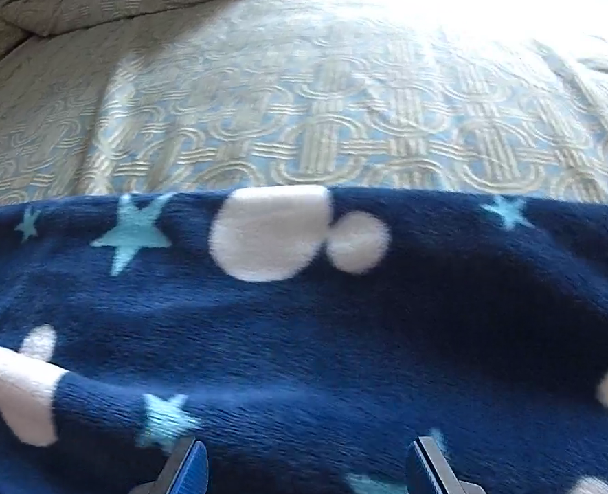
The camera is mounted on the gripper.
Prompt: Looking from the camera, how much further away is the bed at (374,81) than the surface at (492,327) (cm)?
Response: About 21.0 centimeters further away.

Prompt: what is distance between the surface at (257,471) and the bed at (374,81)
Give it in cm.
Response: About 33.8 centimeters, straight-line.

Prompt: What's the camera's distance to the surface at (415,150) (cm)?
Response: 29.1 centimeters.

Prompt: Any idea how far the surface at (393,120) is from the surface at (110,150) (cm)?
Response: Best guess: 24.5 centimeters.

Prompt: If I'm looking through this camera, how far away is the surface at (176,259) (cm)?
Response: Somewhere near 21.0 centimeters.

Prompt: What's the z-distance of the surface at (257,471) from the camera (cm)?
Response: It's 12.6 centimeters away.

